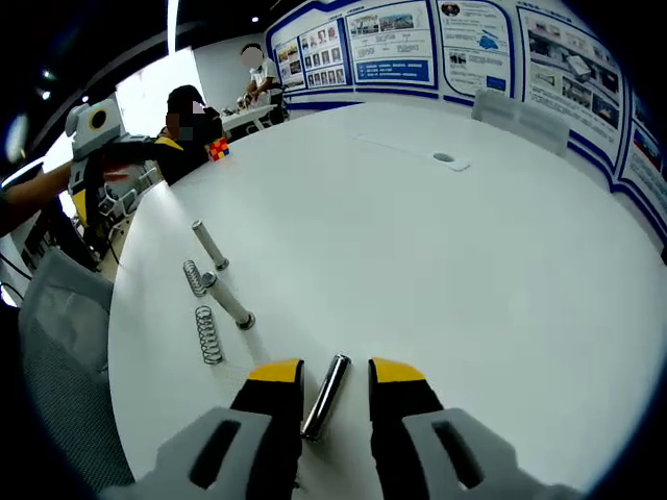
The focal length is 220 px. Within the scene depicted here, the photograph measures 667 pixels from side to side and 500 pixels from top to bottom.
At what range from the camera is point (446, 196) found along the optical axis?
24.7cm

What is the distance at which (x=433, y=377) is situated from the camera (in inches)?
4.54

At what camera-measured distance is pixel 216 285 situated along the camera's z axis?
12.2 cm

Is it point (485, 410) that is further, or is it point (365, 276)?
point (365, 276)

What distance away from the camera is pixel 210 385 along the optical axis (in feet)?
0.41

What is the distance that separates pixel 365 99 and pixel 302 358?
9.727ft

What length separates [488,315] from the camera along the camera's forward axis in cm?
13.6

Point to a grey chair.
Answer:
[62,353]

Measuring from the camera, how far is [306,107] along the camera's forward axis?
126.44 inches

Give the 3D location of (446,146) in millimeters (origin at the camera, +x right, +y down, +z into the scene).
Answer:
(229, -234, 378)

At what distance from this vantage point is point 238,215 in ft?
0.91

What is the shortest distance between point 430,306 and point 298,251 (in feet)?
0.42

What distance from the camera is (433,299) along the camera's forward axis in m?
0.15

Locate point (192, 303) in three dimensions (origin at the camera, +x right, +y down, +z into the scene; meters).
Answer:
(-0.143, 0.045, 0.181)

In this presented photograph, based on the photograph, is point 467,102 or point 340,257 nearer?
point 340,257

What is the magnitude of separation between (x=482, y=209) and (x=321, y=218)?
19.5 centimetres

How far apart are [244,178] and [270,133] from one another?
1.195 feet

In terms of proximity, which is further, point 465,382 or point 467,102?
point 467,102
